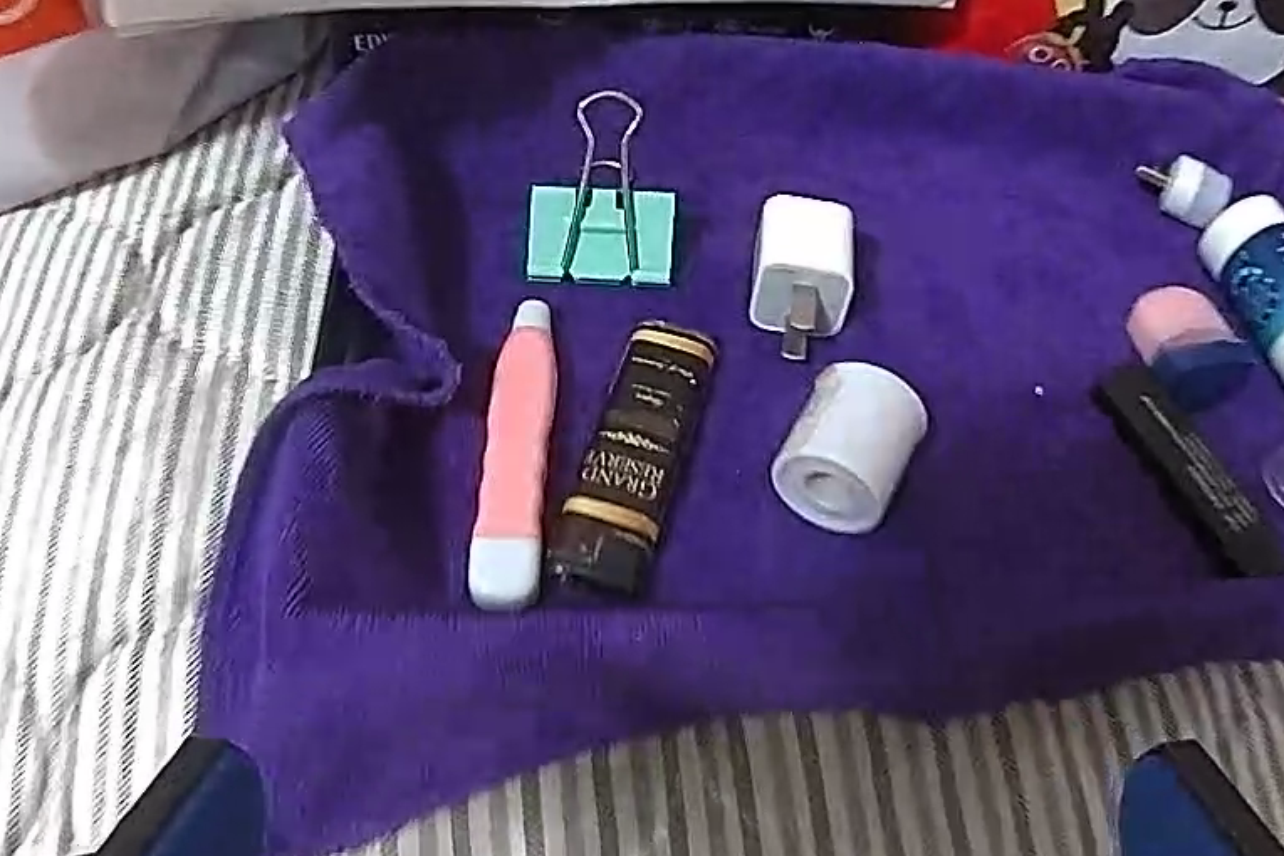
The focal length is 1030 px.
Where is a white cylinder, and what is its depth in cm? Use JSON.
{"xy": [845, 459], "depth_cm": 23.8}
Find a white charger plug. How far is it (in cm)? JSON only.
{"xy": [808, 239], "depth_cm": 27.6}
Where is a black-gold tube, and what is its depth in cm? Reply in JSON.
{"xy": [621, 495], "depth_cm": 24.3}
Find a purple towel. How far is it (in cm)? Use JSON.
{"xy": [1031, 564], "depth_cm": 25.6}
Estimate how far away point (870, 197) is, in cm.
32.8
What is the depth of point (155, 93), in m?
0.291
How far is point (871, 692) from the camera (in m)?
0.221
